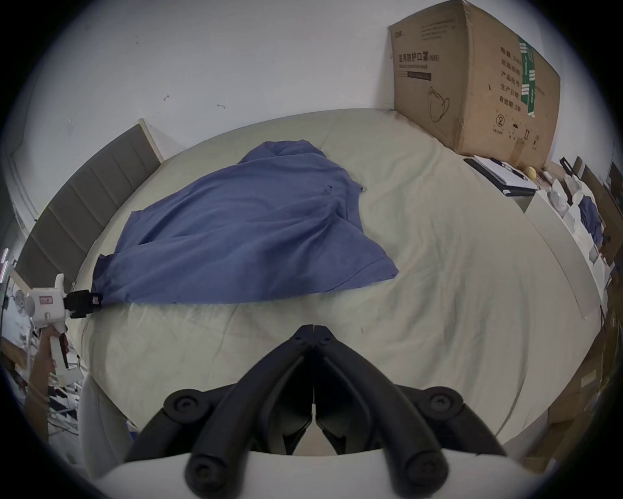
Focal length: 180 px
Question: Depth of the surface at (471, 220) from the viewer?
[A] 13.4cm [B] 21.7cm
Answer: [B] 21.7cm

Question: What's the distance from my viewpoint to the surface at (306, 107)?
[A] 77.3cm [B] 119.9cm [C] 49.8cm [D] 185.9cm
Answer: [A] 77.3cm

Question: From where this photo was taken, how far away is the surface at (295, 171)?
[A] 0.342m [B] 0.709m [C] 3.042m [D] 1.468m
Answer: [A] 0.342m

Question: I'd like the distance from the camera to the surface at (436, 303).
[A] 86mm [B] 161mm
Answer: [B] 161mm

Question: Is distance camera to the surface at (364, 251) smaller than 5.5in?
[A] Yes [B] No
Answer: [B] No

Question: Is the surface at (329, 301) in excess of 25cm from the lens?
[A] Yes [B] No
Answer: [B] No

